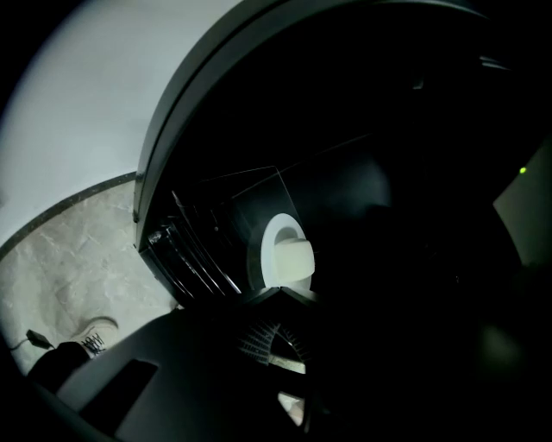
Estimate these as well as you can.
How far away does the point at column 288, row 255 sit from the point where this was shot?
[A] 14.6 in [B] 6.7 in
B
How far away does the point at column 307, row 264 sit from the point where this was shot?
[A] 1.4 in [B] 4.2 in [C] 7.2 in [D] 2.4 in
C
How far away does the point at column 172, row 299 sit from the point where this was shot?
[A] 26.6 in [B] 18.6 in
B
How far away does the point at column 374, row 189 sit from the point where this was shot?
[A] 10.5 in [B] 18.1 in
A
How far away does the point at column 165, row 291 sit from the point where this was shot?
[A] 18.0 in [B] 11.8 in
A
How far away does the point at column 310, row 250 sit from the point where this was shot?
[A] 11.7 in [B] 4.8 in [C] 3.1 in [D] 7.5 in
D
